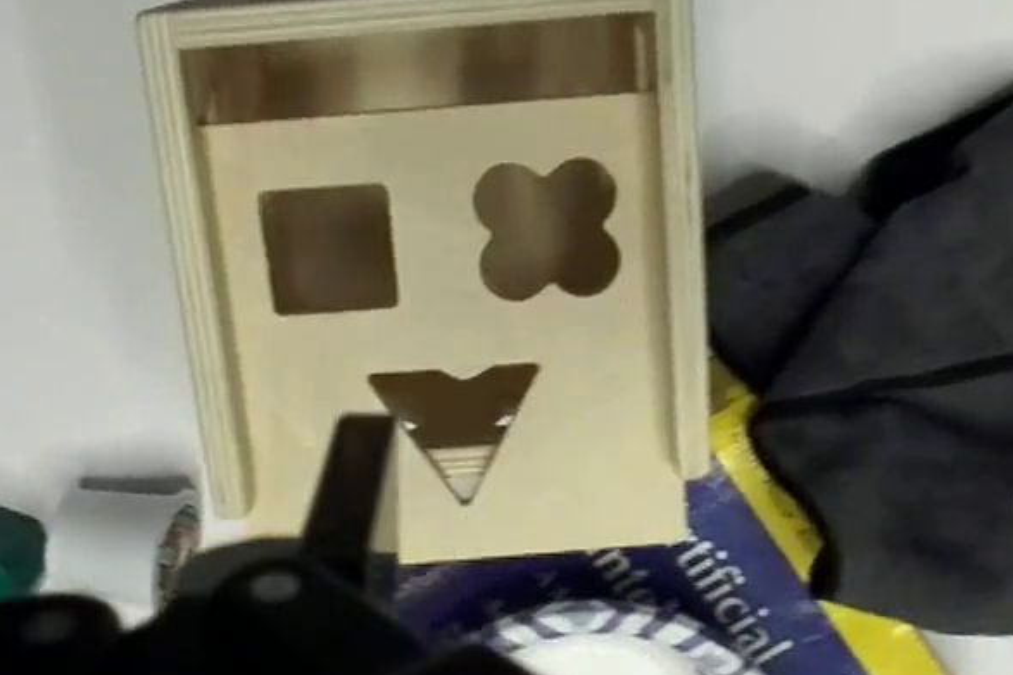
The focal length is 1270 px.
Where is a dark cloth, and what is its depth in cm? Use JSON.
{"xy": [929, 346], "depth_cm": 44.1}
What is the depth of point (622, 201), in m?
0.34
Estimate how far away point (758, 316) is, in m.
0.44
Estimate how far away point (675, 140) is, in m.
0.32
